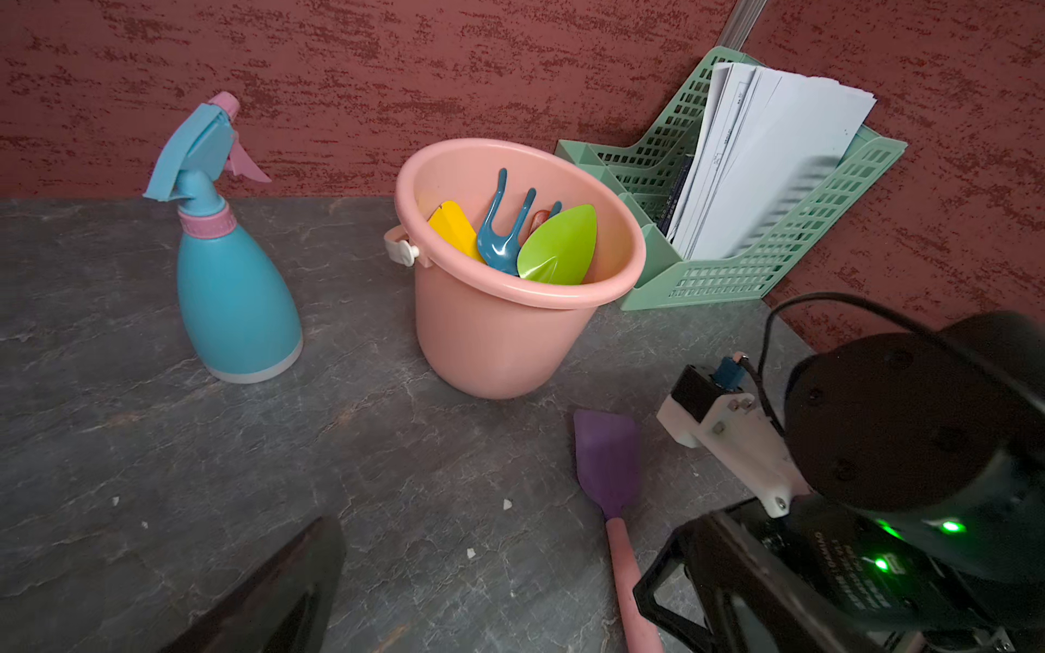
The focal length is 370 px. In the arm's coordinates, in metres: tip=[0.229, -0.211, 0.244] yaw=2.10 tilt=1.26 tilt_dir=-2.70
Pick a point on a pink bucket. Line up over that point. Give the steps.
Pink bucket: at (498, 325)
Where the gripper would land: (429, 643)
Gap right in the picture ≈ 0.013 m
Gap up in the picture ≈ 0.170 m
Picture right, in the arm's axes = (cos(yaw), sin(yaw)) = (cos(2.10), sin(2.10)) = (-0.505, 0.863)
Picture up, in the arm's axes = (-sin(yaw), cos(yaw)) = (-0.863, -0.505)
Move = gap right · picture right + gap up · picture up = 0.013 · (-0.505, 0.863) + 0.170 · (-0.863, -0.505) = (-0.153, -0.075) m
Goal = tip + move = (0.229, -0.211) + (-0.153, -0.075) = (0.076, -0.286) m
Distance to move = √((-0.153)² + (-0.075)²) = 0.170 m
Lined up before moving (within 0.02 m)? 0.170 ≥ 0.02, so no
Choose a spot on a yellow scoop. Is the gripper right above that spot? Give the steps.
Yellow scoop: at (448, 221)
Where the gripper would land: (429, 643)
Gap right in the picture ≈ -0.044 m, ignoring height (the point only appears right of the landing spot because of the viewpoint)
Gap up in the picture ≈ 0.305 m
Picture right, in the arm's axes = (cos(yaw), sin(yaw)) = (cos(2.10), sin(2.10)) = (-0.505, 0.863)
Picture up, in the arm's axes = (-sin(yaw), cos(yaw)) = (-0.863, -0.505)
Move = gap right · picture right + gap up · picture up = -0.044 · (-0.505, 0.863) + 0.305 · (-0.863, -0.505) = (-0.241, -0.192) m
Goal = tip + move = (0.229, -0.211) + (-0.241, -0.192) = (-0.012, -0.403) m
Distance to move = √((-0.241)² + (-0.192)²) = 0.308 m
Lined up (within 0.02 m)? 0.308 ≥ 0.02, so no
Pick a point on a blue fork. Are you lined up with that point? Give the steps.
Blue fork: at (498, 248)
Where the gripper would land: (429, 643)
Gap right in the picture ≈ 0.014 m
Gap up in the picture ≈ 0.305 m
Picture right, in the arm's axes = (cos(yaw), sin(yaw)) = (cos(2.10), sin(2.10)) = (-0.505, 0.863)
Picture up, in the arm's axes = (-sin(yaw), cos(yaw)) = (-0.863, -0.505)
Move = gap right · picture right + gap up · picture up = 0.014 · (-0.505, 0.863) + 0.305 · (-0.863, -0.505) = (-0.270, -0.142) m
Goal = tip + move = (0.229, -0.211) + (-0.270, -0.142) = (-0.041, -0.353) m
Distance to move = √((-0.270)² + (-0.142)²) = 0.305 m
Lined up (within 0.02 m)? 0.305 ≥ 0.02, so no
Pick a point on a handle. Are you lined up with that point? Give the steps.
Handle: at (626, 563)
Where the gripper would land: (429, 643)
Gap right in the picture ≈ 0.153 m
Gap up in the picture ≈ 0.050 m
Picture right, in the arm's axes = (cos(yaw), sin(yaw)) = (cos(2.10), sin(2.10)) = (-0.505, 0.863)
Picture up, in the arm's axes = (-sin(yaw), cos(yaw)) = (-0.863, -0.505)
Move = gap right · picture right + gap up · picture up = 0.153 · (-0.505, 0.863) + 0.050 · (-0.863, -0.505) = (-0.120, 0.107) m
Goal = tip + move = (0.229, -0.211) + (-0.120, 0.107) = (0.109, -0.104) m
Distance to move = √((-0.120)² + 0.107²) = 0.161 m
Lined up (within 0.02 m)? 0.161 ≥ 0.02, so no
